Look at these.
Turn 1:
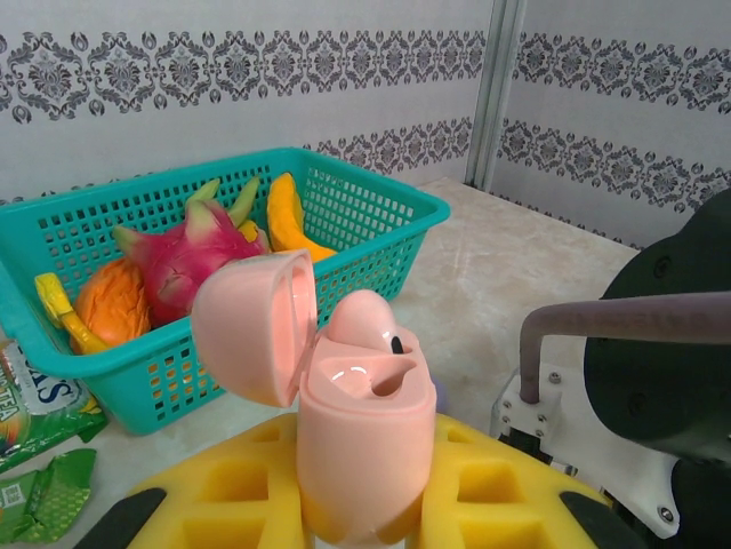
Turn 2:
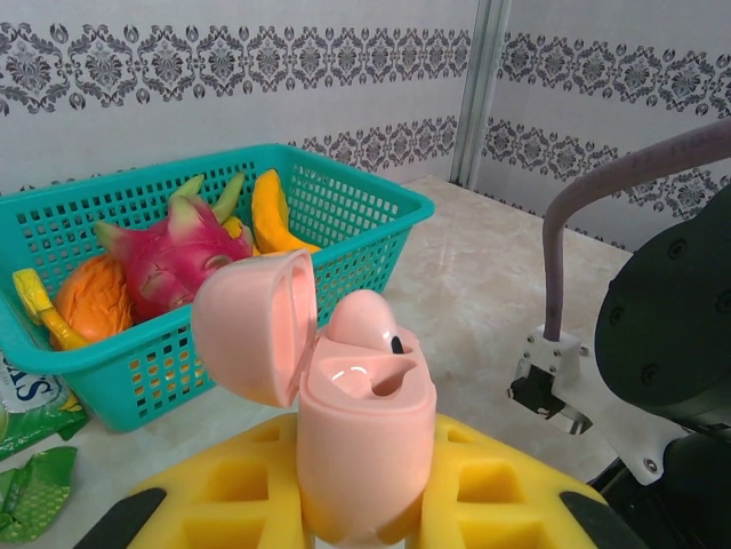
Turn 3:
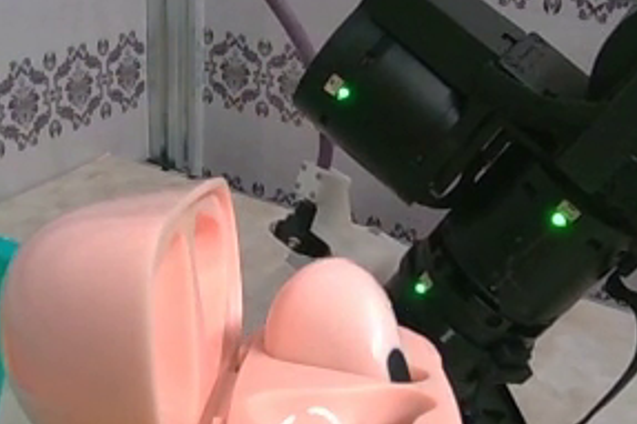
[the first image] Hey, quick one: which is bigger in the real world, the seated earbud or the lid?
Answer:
The lid
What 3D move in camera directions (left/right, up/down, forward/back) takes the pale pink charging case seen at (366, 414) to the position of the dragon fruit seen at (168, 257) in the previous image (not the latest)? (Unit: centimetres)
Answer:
Left: 15 centimeters, up: 3 centimeters, forward: 29 centimeters
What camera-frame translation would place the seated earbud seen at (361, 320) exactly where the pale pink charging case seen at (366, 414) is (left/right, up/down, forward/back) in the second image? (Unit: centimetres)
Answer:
Right: 0 centimeters, down: 1 centimeter, back: 3 centimeters
